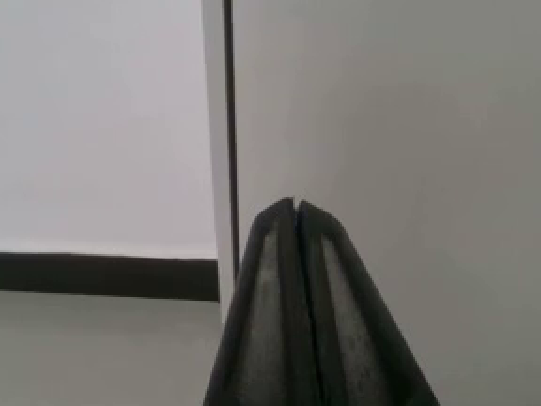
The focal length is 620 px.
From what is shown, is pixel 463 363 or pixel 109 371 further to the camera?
pixel 109 371

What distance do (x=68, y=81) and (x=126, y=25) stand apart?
89 mm

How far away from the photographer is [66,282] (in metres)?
0.789

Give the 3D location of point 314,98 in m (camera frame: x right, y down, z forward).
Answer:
(0.020, -0.048, 0.293)

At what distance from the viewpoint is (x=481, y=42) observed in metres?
0.276

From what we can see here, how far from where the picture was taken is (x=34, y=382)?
27.92 inches

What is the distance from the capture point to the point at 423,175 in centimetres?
32.4

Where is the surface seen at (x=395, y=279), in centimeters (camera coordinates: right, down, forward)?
(7.5, 4.7, 37.4)

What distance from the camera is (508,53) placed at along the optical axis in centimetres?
28.0

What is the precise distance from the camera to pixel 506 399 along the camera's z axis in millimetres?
463

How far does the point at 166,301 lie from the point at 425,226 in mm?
520

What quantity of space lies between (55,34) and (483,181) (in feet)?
1.409

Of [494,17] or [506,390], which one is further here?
[506,390]

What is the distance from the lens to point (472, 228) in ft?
1.141

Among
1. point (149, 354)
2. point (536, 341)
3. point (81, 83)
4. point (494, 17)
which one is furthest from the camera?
point (149, 354)

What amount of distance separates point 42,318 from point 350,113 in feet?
2.015

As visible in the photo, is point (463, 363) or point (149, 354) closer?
point (463, 363)

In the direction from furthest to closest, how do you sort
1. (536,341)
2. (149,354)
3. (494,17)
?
(149,354) → (536,341) → (494,17)

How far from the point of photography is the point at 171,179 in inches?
27.00

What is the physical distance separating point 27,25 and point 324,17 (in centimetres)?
40.5

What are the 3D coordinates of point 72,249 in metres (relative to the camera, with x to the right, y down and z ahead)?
(-0.248, 0.058, 0.759)

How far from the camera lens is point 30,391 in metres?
0.700

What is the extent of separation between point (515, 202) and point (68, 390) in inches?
22.30
